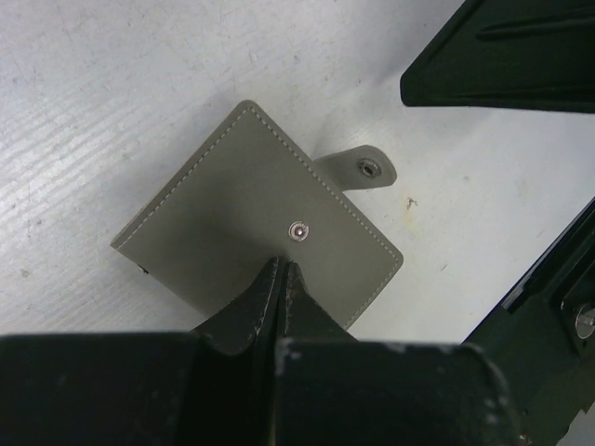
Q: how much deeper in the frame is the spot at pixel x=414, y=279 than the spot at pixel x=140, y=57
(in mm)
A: About 73 mm
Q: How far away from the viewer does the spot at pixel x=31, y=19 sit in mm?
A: About 131 mm
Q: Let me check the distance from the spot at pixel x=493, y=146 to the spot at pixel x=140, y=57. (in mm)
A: About 211 mm
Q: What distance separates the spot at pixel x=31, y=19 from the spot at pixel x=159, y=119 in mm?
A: About 53 mm
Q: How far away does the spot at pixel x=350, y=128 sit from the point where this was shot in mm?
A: About 190 mm
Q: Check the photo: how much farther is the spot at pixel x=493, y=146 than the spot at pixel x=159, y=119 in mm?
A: About 83 mm
